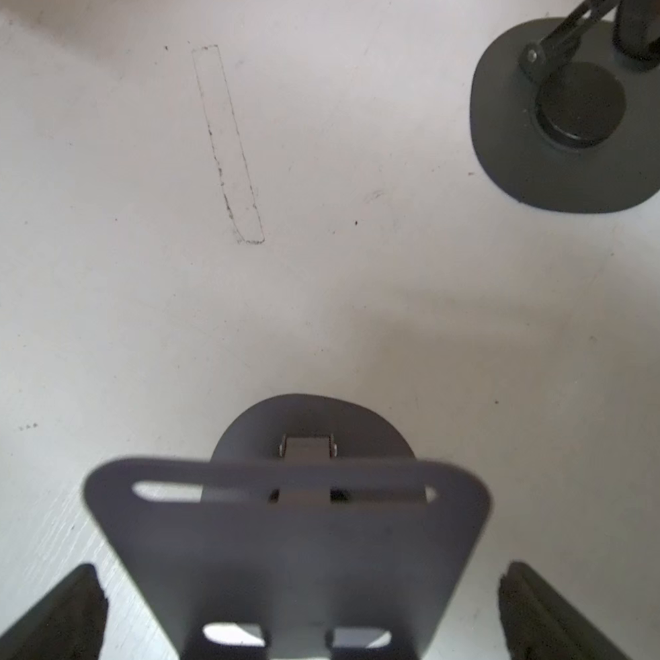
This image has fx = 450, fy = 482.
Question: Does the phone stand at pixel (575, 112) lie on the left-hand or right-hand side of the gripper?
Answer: Right!

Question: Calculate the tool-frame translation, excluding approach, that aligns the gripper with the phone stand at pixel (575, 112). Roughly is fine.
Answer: Go 11 centimeters to the right and 8 centimeters up.

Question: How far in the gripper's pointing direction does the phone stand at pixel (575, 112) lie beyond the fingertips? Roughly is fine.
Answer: 13 centimeters or so.

